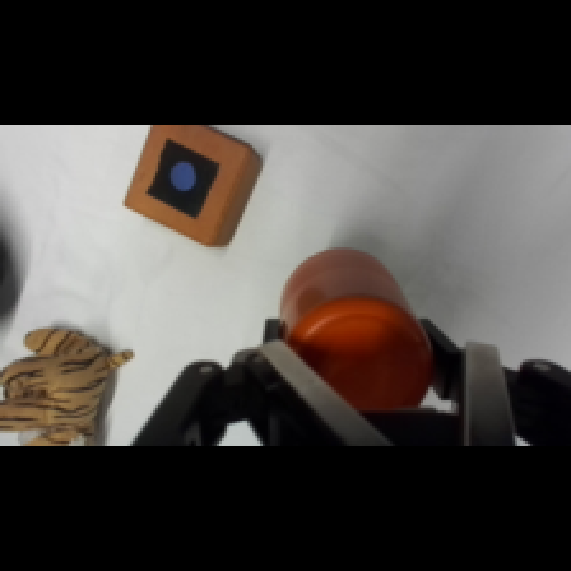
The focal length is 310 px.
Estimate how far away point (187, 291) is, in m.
0.302
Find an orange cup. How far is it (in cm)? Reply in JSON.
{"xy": [350, 325], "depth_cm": 12.0}
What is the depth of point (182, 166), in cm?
25.2
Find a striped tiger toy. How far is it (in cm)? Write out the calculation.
Location: (52, 383)
Endpoints: (9, 364), (99, 408)
Size in pixels = sqrt((99 - 9)**2 + (408 - 364)**2) = 100 px
Physical size ~ 8.6 cm
Distance from the camera = focal length * physical size / size in pixels = 310 * 8.6 / 100 = 26.7 cm
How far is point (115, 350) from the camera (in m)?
0.321
